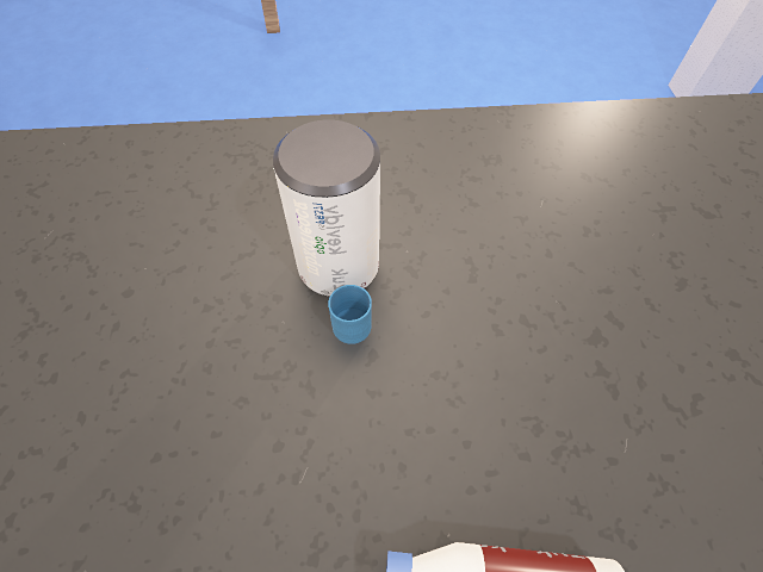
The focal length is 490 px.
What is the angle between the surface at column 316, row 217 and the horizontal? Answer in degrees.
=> 90
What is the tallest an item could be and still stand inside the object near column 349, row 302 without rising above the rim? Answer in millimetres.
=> 32
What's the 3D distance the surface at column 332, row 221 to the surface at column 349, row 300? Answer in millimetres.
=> 82
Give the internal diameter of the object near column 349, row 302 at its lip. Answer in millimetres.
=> 28
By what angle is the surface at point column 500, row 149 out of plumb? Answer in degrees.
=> 90
